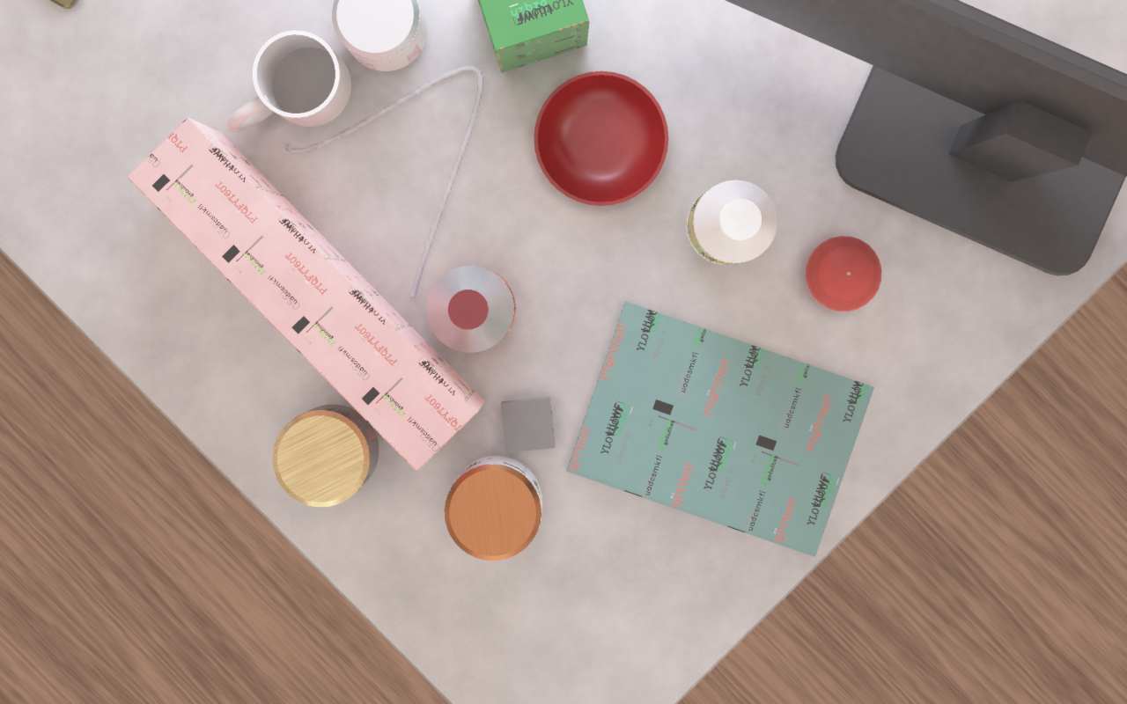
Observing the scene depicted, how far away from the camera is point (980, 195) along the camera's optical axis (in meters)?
2.077

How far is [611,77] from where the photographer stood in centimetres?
205.7

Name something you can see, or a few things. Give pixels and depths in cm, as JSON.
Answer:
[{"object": "bowl", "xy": [600, 138], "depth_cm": 208.2}, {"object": "bottle", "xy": [471, 309], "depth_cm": 194.0}]

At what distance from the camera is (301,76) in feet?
6.825

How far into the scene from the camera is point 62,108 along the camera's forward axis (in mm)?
2085

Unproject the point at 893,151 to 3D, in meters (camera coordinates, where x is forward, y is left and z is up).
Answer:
(2.076, -0.262, 0.159)

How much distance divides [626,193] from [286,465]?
1.134 feet

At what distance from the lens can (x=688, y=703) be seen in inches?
113.17

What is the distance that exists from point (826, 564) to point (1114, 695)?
349 mm

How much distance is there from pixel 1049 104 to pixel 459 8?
0.527 meters

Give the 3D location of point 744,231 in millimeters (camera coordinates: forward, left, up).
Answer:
(1902, -132, 88)

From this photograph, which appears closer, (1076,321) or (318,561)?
(318,561)

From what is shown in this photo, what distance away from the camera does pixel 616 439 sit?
2076mm

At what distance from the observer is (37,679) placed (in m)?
2.874

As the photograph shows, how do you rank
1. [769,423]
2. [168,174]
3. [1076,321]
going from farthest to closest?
[1076,321], [769,423], [168,174]

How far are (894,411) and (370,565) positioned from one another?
1.439ft

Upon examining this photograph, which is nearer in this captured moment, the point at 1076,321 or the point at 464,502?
the point at 464,502

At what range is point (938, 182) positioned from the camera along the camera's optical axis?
2077 mm
